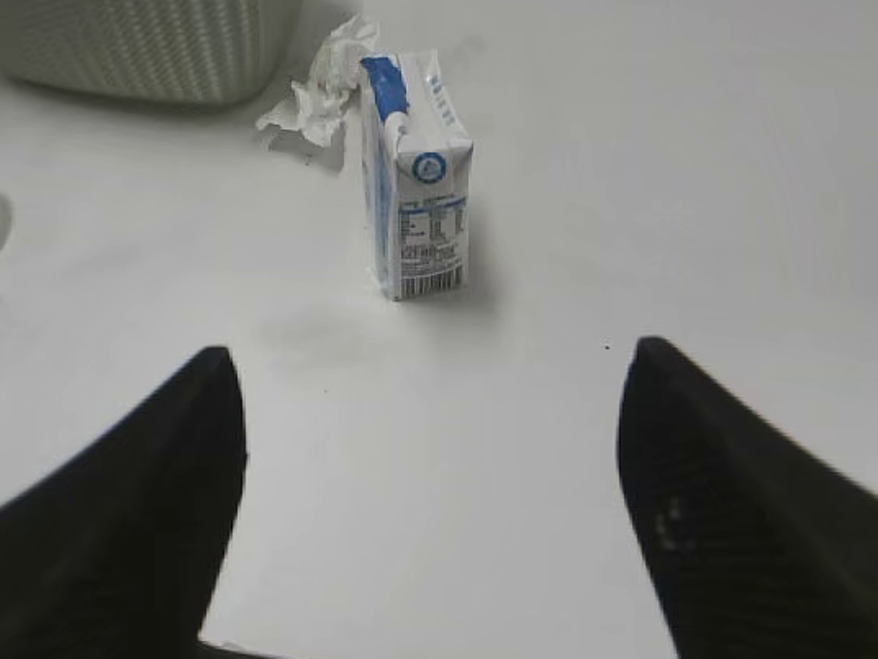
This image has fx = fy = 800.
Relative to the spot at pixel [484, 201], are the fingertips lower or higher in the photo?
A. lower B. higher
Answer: A
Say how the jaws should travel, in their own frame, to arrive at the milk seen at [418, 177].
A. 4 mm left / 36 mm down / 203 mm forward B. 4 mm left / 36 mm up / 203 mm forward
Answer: A
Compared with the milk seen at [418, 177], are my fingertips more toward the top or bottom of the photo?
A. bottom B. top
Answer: A
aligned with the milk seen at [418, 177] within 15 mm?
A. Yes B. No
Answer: B
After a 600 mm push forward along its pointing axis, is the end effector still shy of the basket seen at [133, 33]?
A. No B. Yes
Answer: A
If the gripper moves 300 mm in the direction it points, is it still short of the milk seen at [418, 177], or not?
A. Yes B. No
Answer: B
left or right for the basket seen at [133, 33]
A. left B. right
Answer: A
